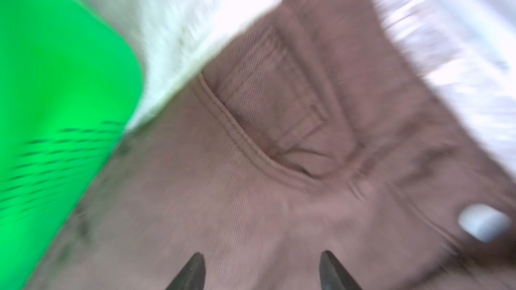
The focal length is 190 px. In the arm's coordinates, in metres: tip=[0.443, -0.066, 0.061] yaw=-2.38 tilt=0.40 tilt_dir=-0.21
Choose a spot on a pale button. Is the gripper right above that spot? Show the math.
Pale button: at (483, 222)
Going straight down, the gripper lands at: (274, 216)
Error right in the picture ≈ 0.127 m
Error up in the picture ≈ 0.009 m (measured in the arm's xy plane; from this camera angle, the point appears below the landing spot)
Picture right, in the arm's axes = (cos(yaw), sin(yaw)) = (cos(-2.38), sin(-2.38)) = (-0.724, -0.690)
Picture up, in the arm's axes = (-sin(yaw), cos(yaw)) = (0.690, -0.724)
Move = error right × picture right + error up × picture up = 0.127 × (-0.724, -0.690) + 0.009 × (0.690, -0.724) = (-0.086, -0.094) m
Goal = tip + move = (0.443, -0.066) + (-0.086, -0.094) = (0.357, -0.160) m
Length of the move = √((-0.086)² + (-0.094)²) = 0.127 m
Lined up (within 0.02 m)? 0.127 ≥ 0.02, so no
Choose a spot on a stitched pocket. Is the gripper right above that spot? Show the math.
Stitched pocket: at (267, 104)
Going straight down, the gripper lands at: (274, 216)
Error right in the picture ≈ -0.006 m
Error up in the picture ≈ 0.076 m
Picture right, in the arm's axes = (cos(yaw), sin(yaw)) = (cos(-2.38), sin(-2.38)) = (-0.724, -0.690)
Picture up, in the arm's axes = (-sin(yaw), cos(yaw)) = (0.690, -0.724)
Move = error right × picture right + error up × picture up = -0.006 × (-0.724, -0.690) + 0.076 × (0.690, -0.724) = (0.057, -0.051) m
Goal = tip + move = (0.443, -0.066) + (0.057, -0.051) = (0.500, -0.117) m
Length of the move = √(0.057² + (-0.051)²) = 0.076 m
Lined up (within 0.02 m)? 0.076 ≥ 0.02, so no
